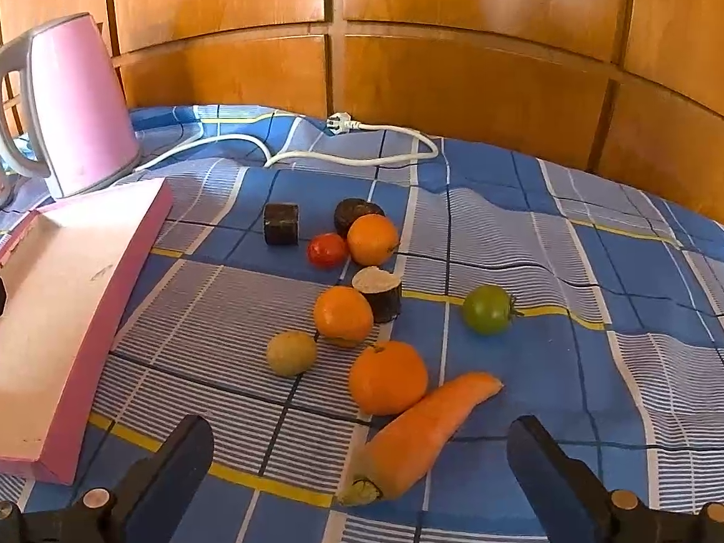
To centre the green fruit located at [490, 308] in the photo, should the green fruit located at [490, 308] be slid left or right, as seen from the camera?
Left
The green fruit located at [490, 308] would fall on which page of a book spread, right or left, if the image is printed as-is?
Right
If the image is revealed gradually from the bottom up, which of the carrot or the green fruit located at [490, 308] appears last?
The green fruit
